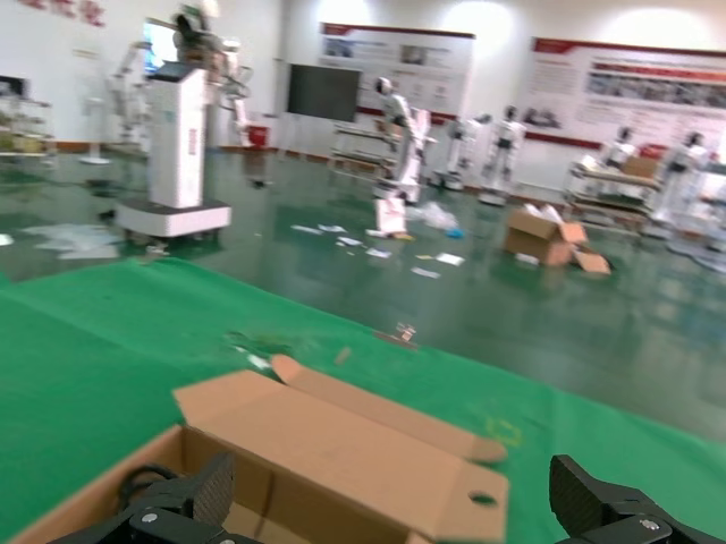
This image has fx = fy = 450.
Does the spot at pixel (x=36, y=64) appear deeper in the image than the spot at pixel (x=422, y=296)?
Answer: Yep.
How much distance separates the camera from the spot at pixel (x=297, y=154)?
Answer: ~6.95 metres.
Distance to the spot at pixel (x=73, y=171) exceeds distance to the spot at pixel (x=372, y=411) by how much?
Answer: ~3.95 metres.
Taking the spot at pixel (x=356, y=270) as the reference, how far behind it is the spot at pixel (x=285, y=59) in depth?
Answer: ~3.65 metres.
